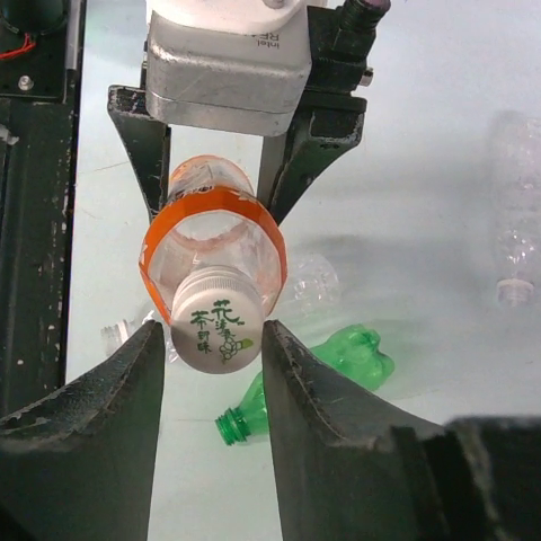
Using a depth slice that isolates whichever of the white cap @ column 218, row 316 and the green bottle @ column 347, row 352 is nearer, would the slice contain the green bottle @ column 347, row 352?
no
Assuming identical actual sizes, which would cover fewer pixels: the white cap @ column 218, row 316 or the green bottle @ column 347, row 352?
the green bottle
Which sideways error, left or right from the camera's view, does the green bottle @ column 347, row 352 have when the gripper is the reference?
right
